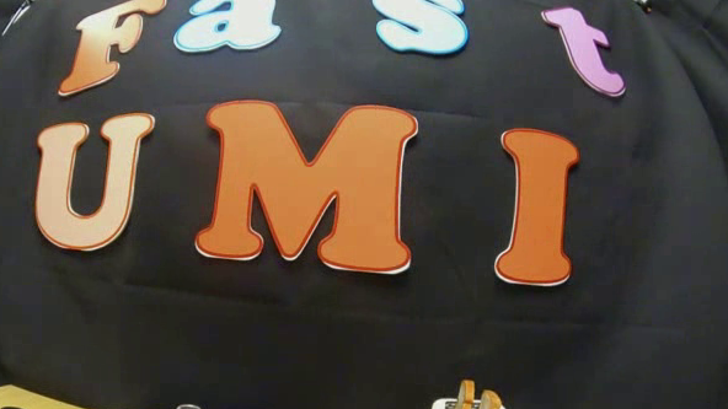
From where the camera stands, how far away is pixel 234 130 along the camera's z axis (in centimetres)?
56.6

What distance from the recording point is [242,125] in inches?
22.39

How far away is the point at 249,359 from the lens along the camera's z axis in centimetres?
48.4

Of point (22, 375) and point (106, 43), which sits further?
point (106, 43)

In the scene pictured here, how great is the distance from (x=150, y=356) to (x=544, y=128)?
746 mm

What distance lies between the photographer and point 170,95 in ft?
1.965

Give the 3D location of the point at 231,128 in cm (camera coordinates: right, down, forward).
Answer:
(-19.3, -13.6, 56.7)

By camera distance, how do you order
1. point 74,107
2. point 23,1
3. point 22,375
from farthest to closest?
point 23,1 → point 74,107 → point 22,375

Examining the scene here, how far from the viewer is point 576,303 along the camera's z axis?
519 mm

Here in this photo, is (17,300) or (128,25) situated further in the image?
(128,25)

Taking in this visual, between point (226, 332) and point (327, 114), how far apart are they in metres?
0.390

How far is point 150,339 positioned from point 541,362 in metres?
0.586

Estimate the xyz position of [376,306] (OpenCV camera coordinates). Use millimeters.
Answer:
(21, 150, 507)

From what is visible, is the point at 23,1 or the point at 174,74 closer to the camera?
the point at 174,74

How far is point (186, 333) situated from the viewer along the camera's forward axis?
1.602 feet

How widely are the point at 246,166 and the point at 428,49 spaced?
1.303ft

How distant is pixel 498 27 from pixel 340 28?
319 millimetres

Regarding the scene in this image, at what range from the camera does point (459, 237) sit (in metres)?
0.535

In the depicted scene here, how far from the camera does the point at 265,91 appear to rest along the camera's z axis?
0.599 m

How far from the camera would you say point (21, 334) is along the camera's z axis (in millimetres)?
467

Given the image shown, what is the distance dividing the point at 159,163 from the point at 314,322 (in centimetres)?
36.2

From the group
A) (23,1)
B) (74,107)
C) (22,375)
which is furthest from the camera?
(23,1)

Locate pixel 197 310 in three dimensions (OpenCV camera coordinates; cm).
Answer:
(-23.0, 16.8, 49.7)
